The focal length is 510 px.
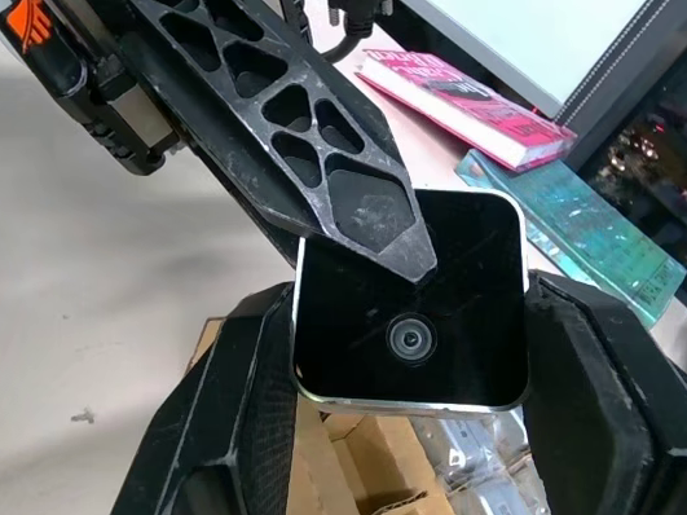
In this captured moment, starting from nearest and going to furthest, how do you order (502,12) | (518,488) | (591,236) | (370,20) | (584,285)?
1. (584,285)
2. (370,20)
3. (518,488)
4. (591,236)
5. (502,12)

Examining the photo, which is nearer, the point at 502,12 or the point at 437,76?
the point at 437,76

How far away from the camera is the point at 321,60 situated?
0.10 m

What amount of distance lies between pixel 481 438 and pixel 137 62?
0.21 metres

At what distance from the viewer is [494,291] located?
0.308 ft

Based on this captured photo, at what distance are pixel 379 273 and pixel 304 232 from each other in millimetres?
16

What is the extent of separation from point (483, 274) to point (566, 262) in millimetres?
421

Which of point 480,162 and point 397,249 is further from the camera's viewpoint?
point 480,162

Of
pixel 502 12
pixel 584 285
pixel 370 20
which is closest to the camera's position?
pixel 584 285

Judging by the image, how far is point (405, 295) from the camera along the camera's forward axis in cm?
9.5

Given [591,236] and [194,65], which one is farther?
[591,236]

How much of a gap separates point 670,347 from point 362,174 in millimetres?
502

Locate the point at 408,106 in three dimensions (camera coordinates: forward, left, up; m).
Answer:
(0.588, -0.075, 0.174)

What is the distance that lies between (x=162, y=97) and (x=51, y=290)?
7.49 inches

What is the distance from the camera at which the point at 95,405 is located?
8.59 inches

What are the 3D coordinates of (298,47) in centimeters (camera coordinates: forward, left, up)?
(9.5, 0.8, 3.9)

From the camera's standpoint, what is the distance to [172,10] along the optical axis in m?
0.10

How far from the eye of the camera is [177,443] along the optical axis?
6.3cm

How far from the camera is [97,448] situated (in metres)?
0.21

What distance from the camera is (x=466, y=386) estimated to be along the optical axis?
90 mm

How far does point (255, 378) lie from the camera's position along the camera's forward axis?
0.07m

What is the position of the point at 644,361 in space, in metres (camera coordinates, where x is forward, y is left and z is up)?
(0.065, -0.039, -0.014)

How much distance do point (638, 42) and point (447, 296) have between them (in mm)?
755
